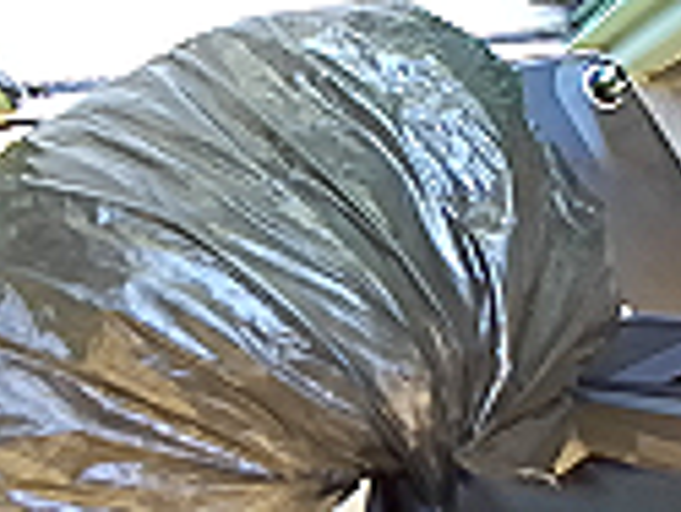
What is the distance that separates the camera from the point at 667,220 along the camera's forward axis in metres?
0.565

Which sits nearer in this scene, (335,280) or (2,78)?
(335,280)

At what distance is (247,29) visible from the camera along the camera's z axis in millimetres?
200

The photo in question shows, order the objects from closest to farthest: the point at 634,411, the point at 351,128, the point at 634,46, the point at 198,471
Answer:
the point at 198,471, the point at 351,128, the point at 634,411, the point at 634,46

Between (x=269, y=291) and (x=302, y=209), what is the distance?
2.4 centimetres

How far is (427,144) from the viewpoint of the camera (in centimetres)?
14.9

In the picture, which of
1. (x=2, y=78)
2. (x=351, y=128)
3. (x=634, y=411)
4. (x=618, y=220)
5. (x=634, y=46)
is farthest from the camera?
(x=634, y=46)

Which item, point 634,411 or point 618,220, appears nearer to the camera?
point 634,411

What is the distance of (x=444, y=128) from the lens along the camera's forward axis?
153 mm

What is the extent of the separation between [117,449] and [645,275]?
1.860 ft

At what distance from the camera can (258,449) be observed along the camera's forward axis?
0.114 meters

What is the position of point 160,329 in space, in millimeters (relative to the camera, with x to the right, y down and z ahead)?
(-45, 18, 123)

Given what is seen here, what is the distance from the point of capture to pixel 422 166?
14.4cm

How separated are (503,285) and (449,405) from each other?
3.4cm

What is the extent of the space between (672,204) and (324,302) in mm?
601

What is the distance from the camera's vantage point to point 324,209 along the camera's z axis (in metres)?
0.127

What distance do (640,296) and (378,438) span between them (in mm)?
502

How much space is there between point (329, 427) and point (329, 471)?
0.013m

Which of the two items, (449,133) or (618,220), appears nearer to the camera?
(449,133)

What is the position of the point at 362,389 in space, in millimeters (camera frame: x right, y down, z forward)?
(5, 33, 123)

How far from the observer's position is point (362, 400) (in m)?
0.124

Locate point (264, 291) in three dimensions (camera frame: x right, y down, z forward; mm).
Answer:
(-18, 9, 118)

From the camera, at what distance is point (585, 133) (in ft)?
1.895
